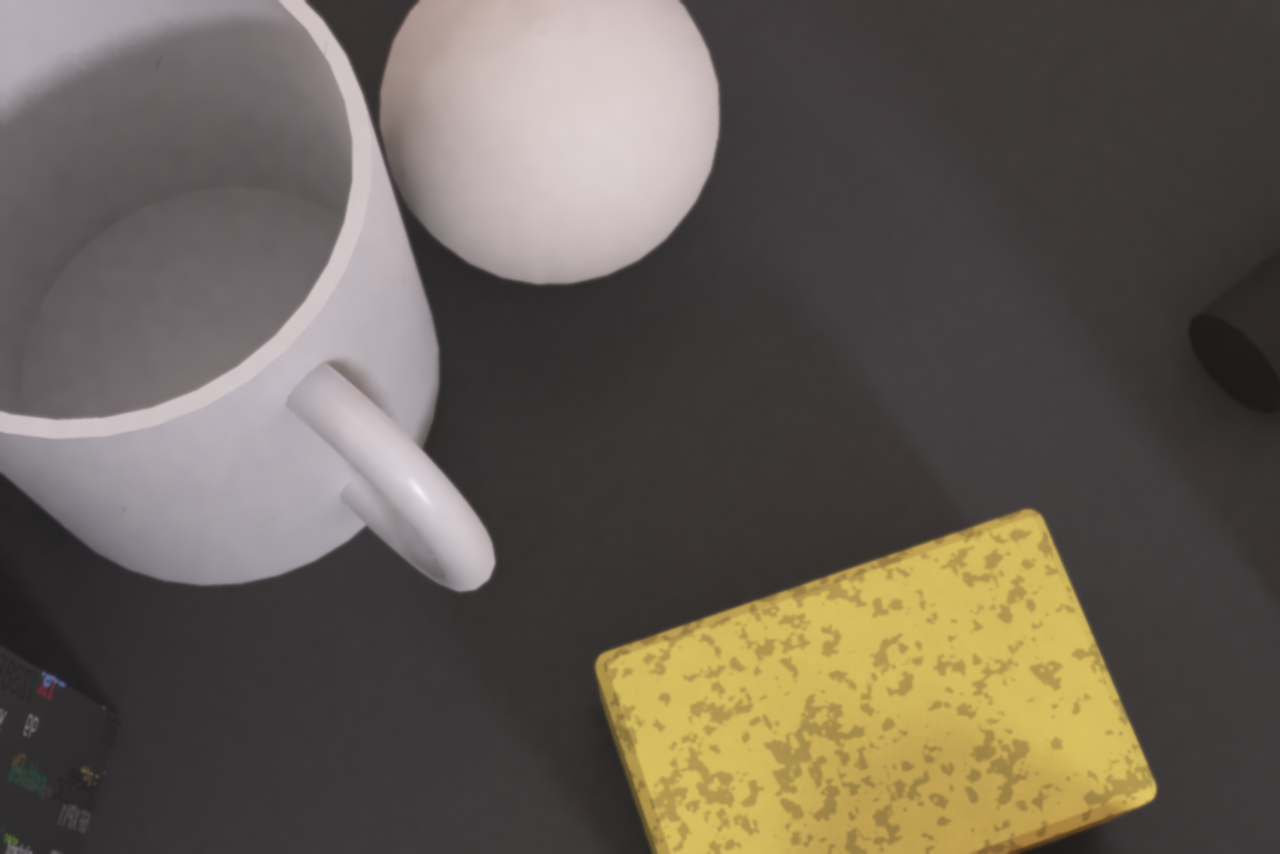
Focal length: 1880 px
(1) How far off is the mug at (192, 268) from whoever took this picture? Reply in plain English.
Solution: In this image, the depth of the mug at (192, 268) is roughly 0.394 meters.
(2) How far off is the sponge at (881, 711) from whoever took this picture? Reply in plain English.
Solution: In this image, the depth of the sponge at (881, 711) is roughly 0.328 meters.
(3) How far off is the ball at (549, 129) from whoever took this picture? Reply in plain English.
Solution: In this image, the depth of the ball at (549, 129) is roughly 0.339 meters.
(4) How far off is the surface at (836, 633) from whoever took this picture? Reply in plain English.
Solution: In this image, the depth of the surface at (836, 633) is roughly 0.332 meters.
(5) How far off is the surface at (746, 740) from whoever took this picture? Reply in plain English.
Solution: In this image, the depth of the surface at (746, 740) is roughly 0.326 meters.
